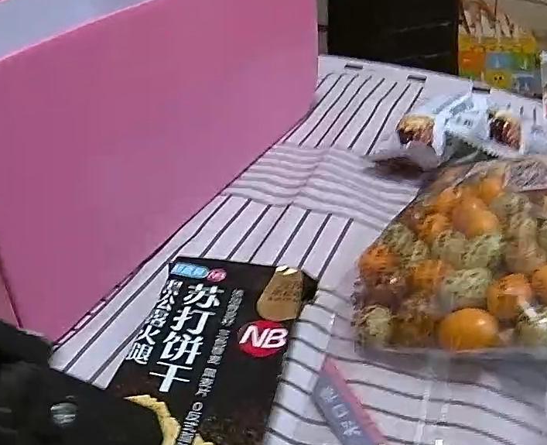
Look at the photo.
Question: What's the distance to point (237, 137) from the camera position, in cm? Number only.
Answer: 31.1

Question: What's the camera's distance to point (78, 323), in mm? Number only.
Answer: 220

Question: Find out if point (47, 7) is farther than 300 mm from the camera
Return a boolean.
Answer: True

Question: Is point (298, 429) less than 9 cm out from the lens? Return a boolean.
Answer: False

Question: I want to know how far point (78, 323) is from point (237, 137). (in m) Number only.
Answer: 0.139

